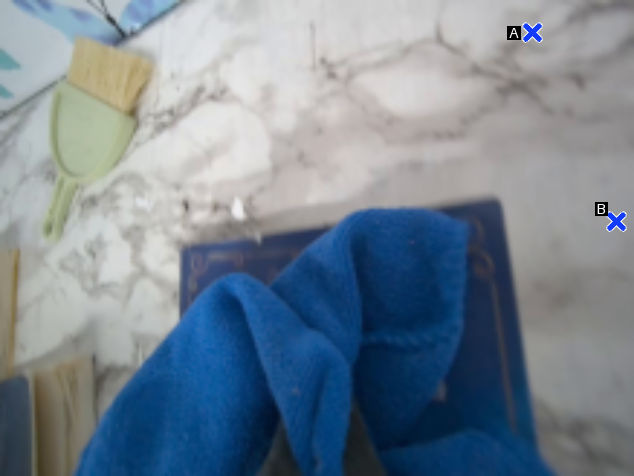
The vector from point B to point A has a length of 0.068 meters.
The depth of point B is 0.083 meters.
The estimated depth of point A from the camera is 0.098 meters.
